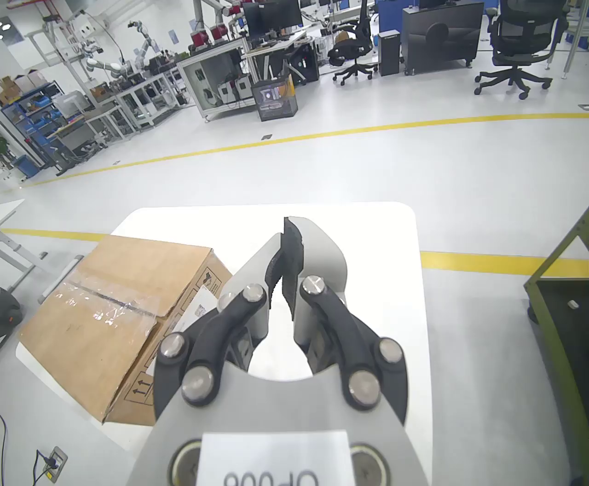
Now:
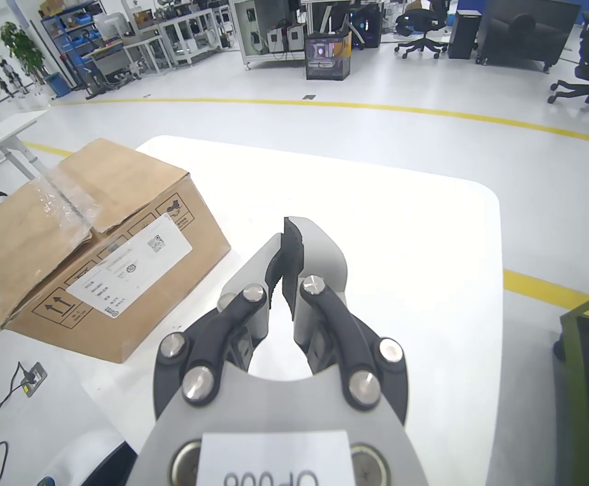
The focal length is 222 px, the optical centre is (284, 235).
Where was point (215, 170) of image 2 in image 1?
[191, 233]
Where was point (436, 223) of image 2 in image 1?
[372, 243]
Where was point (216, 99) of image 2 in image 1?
[183, 155]
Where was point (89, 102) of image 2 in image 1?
[60, 178]
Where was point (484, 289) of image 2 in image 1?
[412, 288]
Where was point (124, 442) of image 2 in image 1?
out of view
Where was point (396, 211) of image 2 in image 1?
[340, 239]
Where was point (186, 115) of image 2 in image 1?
[157, 175]
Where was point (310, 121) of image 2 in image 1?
[272, 158]
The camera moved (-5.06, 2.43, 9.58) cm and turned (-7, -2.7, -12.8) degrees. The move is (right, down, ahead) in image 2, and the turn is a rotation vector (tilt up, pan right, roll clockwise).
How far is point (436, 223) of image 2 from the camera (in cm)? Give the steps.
Match in image 1: (372, 243)
Lens distortion: too large to triangulate
Estimated depth ≈ 35.3 cm
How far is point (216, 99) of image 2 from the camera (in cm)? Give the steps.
Match in image 1: (183, 155)
Lens distortion: small
Without the rotation = (183, 155) rotated by (7, 2.7, 12.8) degrees = (214, 104)
Parallax in y = 104 − 99 = 5 px, too small to triangulate
Estimated depth ≈ 258.3 cm
